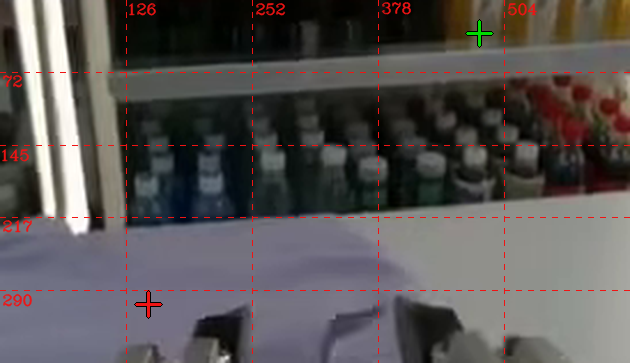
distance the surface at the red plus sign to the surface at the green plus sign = 0.727 m
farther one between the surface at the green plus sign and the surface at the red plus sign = the surface at the green plus sign
